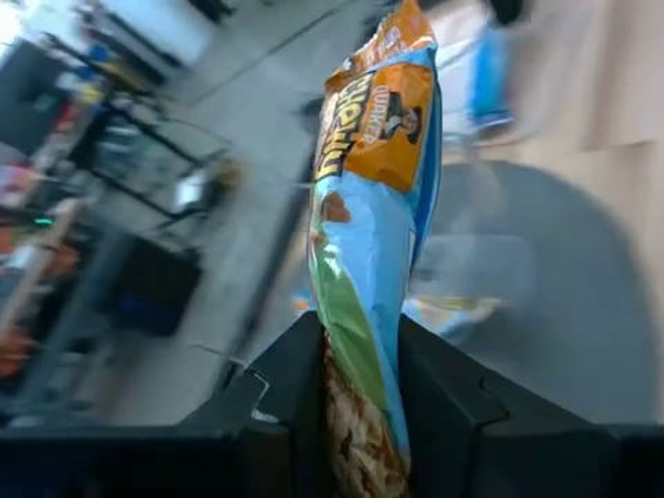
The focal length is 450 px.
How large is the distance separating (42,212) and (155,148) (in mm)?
840

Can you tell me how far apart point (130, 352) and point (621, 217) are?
2916 millimetres

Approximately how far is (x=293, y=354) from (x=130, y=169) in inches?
128.35

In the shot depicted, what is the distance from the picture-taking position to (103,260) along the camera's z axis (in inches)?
96.94

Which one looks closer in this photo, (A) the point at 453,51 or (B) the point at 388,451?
(B) the point at 388,451

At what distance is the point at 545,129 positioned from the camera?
370mm

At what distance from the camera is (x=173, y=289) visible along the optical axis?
2656 millimetres

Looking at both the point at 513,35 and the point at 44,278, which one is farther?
the point at 44,278

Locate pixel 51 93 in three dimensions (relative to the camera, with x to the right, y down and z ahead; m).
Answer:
(-1.704, -0.946, 2.641)

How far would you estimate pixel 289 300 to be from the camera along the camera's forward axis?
497 mm

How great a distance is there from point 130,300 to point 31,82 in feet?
4.716

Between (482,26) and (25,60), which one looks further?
(25,60)

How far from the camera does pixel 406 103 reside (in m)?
0.103

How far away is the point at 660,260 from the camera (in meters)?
0.264

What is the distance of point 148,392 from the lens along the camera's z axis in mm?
2445

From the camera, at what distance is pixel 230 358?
0.512 meters

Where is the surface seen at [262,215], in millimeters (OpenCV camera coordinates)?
(-406, -195, 2579)

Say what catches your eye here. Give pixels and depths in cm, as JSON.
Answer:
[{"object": "granola bar", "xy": [372, 208], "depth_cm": 9.3}]
